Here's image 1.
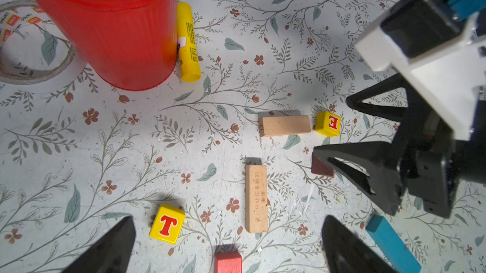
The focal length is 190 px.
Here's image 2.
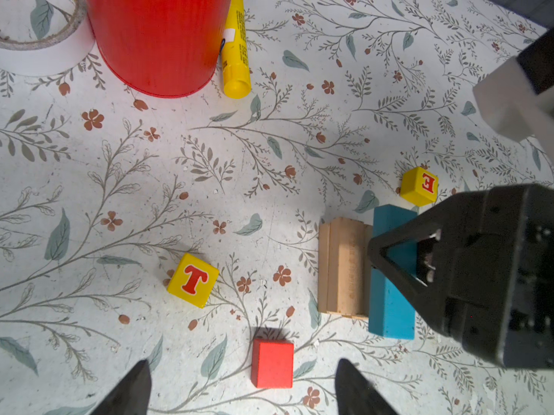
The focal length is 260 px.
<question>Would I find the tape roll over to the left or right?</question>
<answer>left</answer>
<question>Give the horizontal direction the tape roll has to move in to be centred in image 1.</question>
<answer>right</answer>
